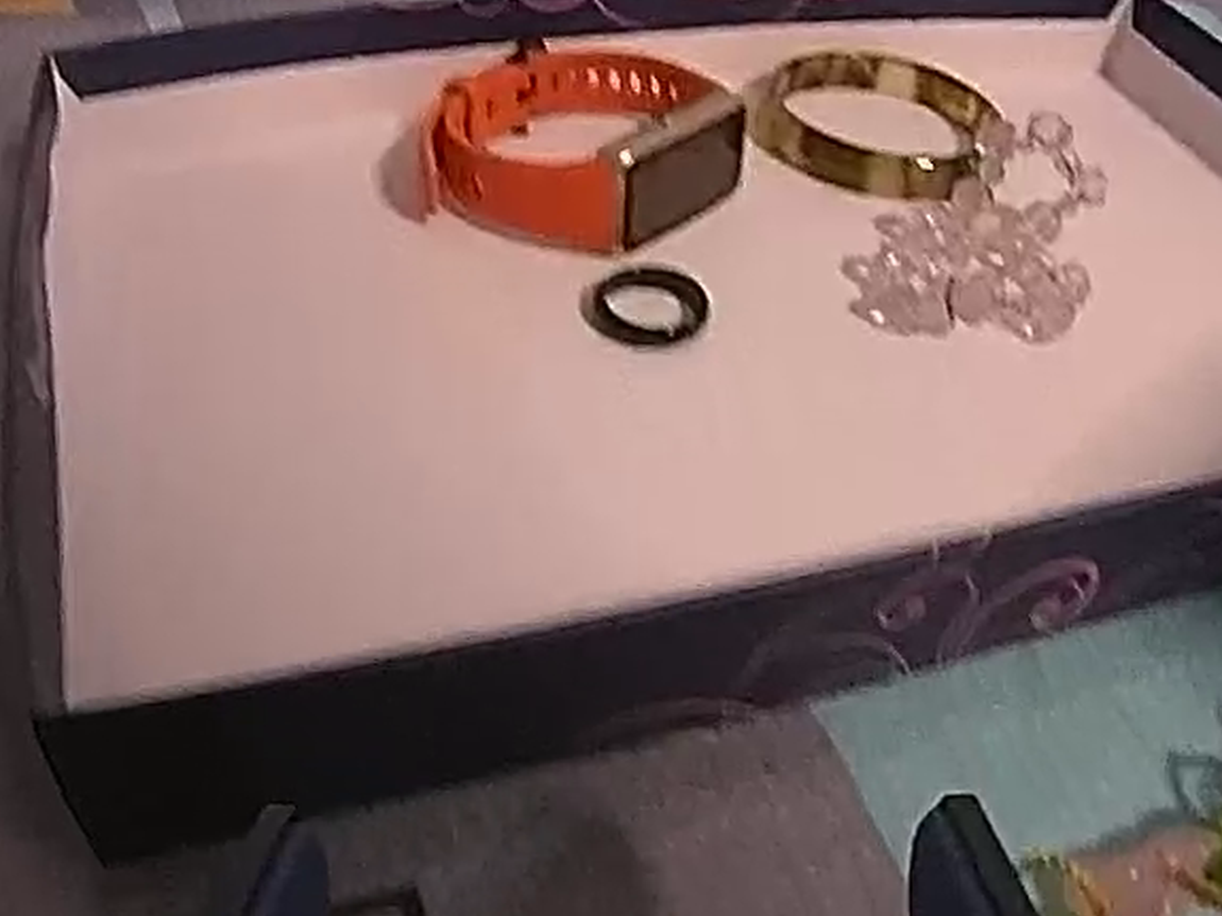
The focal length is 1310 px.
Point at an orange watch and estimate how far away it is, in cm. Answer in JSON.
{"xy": [657, 177], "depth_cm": 25.4}
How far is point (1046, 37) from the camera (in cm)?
34.3
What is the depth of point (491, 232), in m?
0.26
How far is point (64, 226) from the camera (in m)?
0.25
